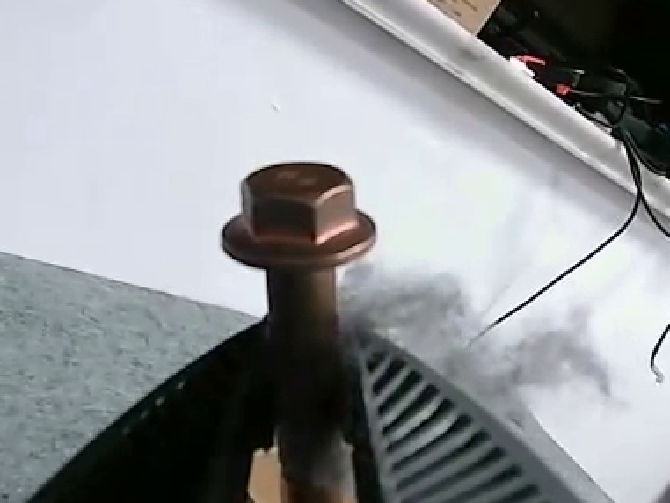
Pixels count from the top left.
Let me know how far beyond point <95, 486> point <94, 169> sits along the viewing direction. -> By about 38.0 cm.
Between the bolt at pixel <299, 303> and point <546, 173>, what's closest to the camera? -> Pretty sure it's the bolt at pixel <299, 303>.
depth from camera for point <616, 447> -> Close to 99.0 cm.
